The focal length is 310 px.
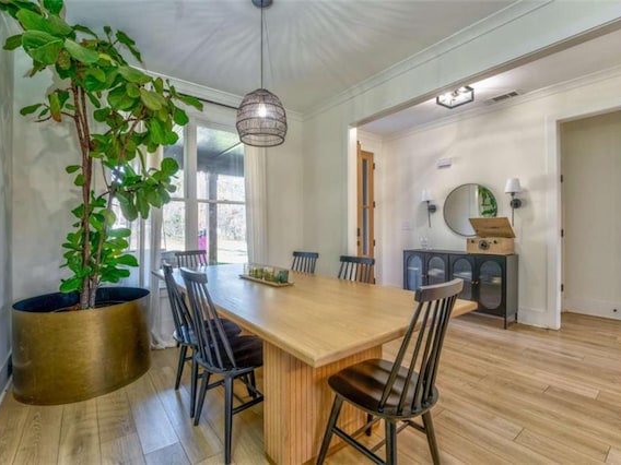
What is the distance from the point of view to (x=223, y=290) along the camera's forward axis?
1.98 m

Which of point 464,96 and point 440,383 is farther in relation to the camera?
point 464,96

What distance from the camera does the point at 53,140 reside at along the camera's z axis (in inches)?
105

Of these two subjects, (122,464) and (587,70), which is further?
(587,70)

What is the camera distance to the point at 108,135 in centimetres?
226

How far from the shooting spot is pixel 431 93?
2.87 metres

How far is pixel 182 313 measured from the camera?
193 centimetres

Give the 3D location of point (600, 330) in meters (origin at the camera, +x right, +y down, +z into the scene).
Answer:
(3.26, 1.10, 3.55)

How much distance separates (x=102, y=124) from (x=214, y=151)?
1.17m

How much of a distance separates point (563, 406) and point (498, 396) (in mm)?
375

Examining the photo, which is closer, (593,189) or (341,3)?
(341,3)

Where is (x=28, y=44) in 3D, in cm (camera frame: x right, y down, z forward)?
(-145, -97, 156)

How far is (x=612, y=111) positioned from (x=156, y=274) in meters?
5.10

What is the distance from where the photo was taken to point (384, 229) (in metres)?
5.51

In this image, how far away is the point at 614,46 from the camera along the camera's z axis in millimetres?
2890

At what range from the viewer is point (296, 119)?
4407 millimetres

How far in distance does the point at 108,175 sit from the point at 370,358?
2.85 m

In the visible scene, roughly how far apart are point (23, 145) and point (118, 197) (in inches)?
44.8

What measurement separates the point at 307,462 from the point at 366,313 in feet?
2.66

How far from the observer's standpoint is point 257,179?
3.86 metres

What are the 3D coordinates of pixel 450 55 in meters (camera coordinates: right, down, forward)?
(1.21, -1.54, 2.70)

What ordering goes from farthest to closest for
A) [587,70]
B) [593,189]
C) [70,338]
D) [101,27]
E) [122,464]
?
[593,189]
[587,70]
[101,27]
[70,338]
[122,464]

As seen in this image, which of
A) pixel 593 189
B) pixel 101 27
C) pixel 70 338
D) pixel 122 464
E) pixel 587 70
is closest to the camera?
pixel 122 464
